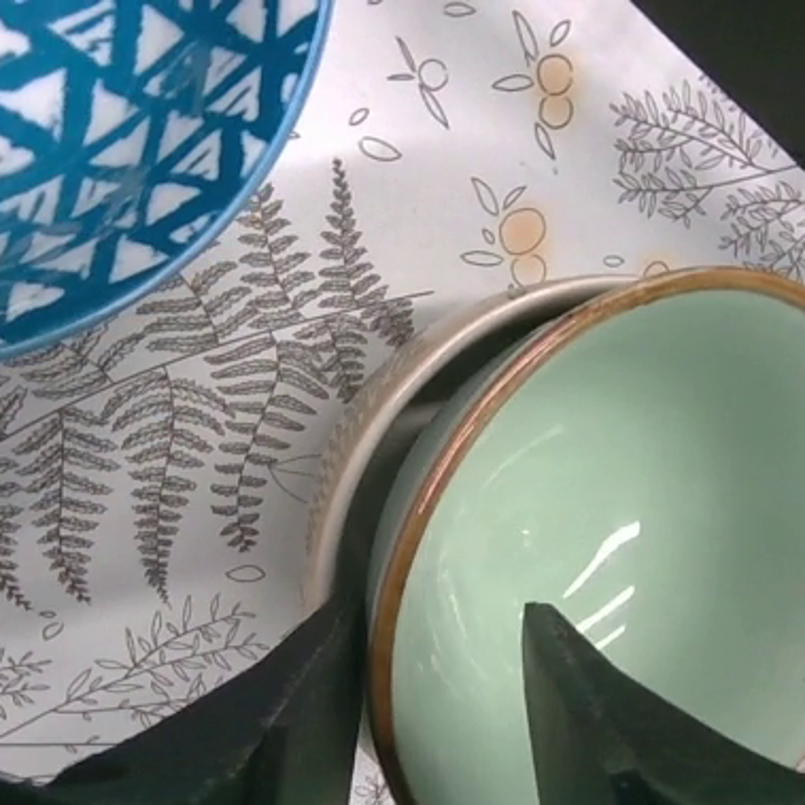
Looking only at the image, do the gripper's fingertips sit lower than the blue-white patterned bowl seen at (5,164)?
Yes
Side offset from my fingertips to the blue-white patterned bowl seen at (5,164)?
Left: 6.4 cm
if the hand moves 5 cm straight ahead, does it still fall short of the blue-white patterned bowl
No
